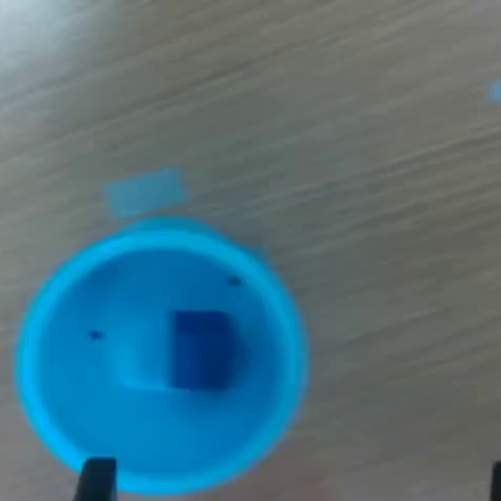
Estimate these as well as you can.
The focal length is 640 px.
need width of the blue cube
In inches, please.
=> 1.1
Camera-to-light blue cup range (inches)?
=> 11.5
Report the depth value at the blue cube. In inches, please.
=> 10.5
